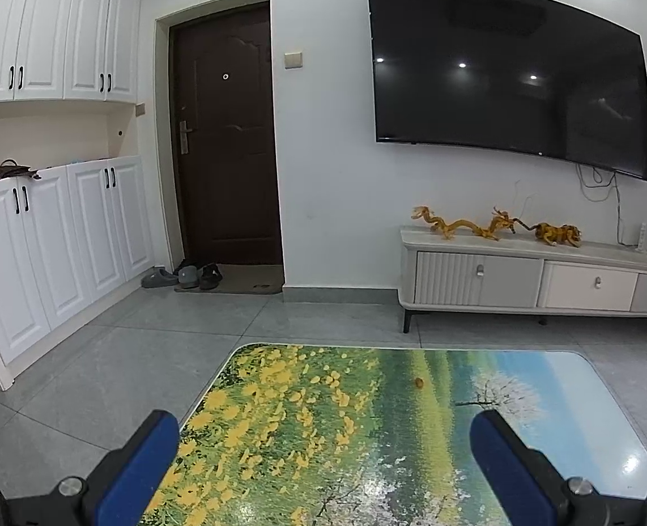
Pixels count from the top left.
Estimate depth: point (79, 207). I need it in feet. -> Approx. 5.3 feet.
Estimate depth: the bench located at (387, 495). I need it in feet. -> Approx. 0.9 feet.
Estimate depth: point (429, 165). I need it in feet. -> Approx. 5.0 feet.
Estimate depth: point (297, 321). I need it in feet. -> Approx. 5.4 feet.
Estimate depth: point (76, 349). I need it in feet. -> Approx. 4.7 feet.
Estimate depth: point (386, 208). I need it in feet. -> Approx. 5.4 feet.
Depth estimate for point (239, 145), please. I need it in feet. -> Approx. 7.5 feet.
